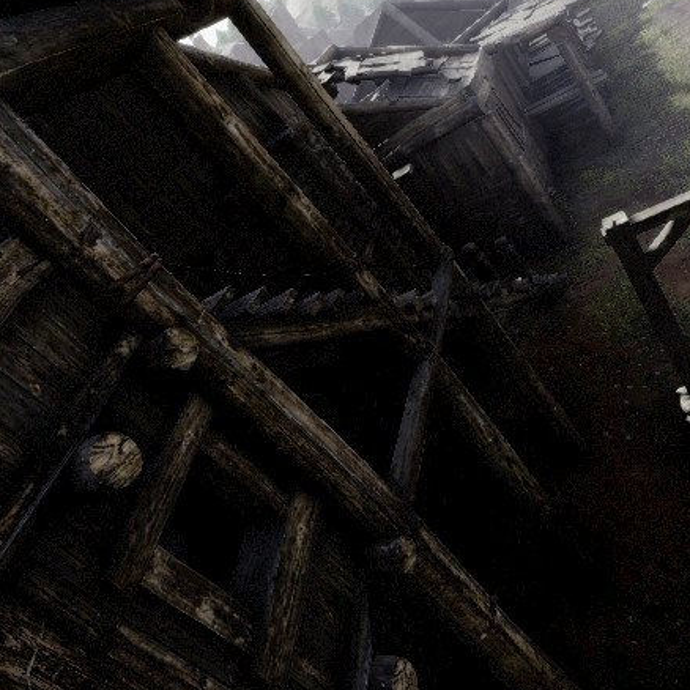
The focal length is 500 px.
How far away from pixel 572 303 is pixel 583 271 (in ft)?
4.25

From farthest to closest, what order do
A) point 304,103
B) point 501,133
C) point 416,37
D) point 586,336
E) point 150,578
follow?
point 416,37, point 501,133, point 586,336, point 304,103, point 150,578

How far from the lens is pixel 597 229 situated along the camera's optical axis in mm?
15521

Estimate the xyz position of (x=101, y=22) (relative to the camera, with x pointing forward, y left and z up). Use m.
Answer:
(3.84, 2.01, 2.66)

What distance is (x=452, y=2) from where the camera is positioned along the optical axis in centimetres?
2397

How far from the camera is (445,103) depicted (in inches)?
563

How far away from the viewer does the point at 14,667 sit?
2.39 m

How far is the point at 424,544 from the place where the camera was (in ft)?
16.6

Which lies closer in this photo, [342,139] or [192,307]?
[192,307]

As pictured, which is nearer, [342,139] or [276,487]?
[276,487]

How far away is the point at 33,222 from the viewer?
10.2ft

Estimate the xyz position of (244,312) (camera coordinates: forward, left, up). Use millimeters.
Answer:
(4222, 865, 287)

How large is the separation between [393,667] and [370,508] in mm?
1187

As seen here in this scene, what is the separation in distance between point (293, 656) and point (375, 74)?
15.3m

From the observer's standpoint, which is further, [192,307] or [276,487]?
[276,487]

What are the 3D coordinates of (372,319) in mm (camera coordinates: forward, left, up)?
(5882, -295, 322)

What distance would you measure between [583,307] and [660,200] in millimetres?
4427

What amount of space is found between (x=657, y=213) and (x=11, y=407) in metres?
7.37

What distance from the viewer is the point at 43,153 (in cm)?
313

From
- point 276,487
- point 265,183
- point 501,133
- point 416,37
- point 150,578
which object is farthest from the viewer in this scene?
point 416,37

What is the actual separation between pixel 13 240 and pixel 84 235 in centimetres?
42

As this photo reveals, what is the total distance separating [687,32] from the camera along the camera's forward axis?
68.4 ft

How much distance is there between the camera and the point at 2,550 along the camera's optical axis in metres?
2.37
